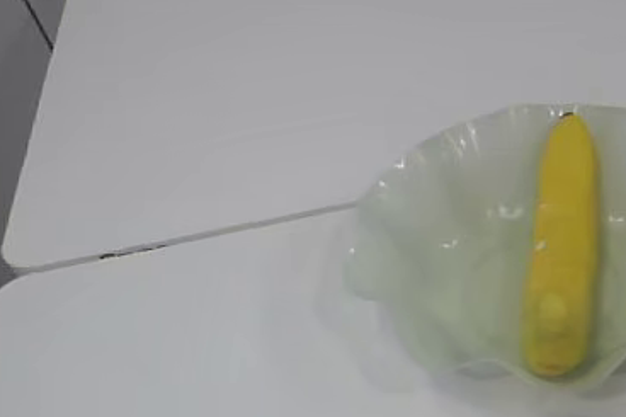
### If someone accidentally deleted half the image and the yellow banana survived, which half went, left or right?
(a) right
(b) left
(b)

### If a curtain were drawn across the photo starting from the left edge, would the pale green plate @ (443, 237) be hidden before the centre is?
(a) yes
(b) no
(b)

